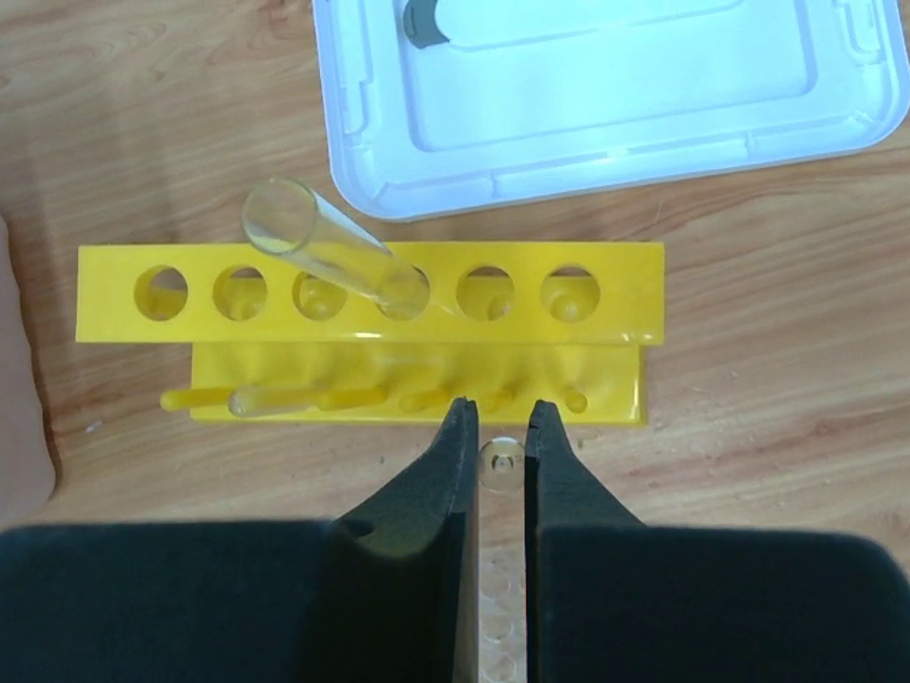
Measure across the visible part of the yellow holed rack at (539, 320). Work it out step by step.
Physical size ≈ 22.6 cm
Edges: (77, 332), (663, 332)
Size in the image = 663 - 77 = 586 px
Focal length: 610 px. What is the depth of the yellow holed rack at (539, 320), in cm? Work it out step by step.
Depth = focal length × physical size / size in the image = 610 × 22.6 / 586 = 23.5 cm
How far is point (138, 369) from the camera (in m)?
0.33
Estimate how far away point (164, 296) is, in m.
0.24
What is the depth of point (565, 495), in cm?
8.8
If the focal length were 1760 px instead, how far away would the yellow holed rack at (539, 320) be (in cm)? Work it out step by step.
Depth = focal length × physical size / size in the image = 1760 × 22.6 / 586 = 67.9 cm
